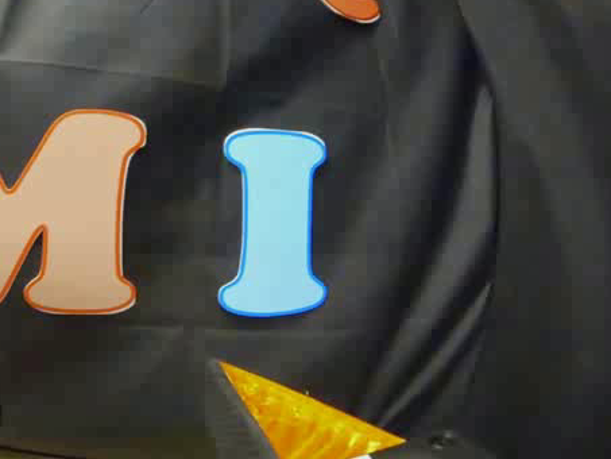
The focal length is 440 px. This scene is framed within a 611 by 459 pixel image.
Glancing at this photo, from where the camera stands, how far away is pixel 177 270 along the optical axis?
1.758 ft

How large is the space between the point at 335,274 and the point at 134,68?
1.427 ft

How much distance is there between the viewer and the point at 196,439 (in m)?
0.594

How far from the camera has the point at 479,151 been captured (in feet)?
2.527

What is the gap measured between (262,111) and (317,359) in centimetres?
42.0

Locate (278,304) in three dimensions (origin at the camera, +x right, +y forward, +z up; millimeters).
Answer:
(-33, 605, -117)

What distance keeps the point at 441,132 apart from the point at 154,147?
504mm

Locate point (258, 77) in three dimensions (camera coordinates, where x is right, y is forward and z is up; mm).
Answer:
(-56, 579, 239)

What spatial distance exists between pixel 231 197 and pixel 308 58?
0.894 ft

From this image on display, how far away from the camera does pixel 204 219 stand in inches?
21.55

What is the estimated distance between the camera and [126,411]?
1.774 feet

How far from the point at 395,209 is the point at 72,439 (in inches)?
24.94

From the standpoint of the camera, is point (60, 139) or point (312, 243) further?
point (312, 243)

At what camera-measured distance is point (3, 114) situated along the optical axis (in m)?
0.418

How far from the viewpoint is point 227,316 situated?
57.6 cm

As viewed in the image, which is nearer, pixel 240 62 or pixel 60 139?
pixel 60 139

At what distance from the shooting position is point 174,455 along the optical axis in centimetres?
58.9

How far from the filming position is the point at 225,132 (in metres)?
0.558

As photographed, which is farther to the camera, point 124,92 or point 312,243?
point 312,243

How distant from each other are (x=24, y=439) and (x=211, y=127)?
23.56 inches

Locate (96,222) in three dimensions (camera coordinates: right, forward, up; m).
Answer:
(-0.249, 0.475, 0.007)
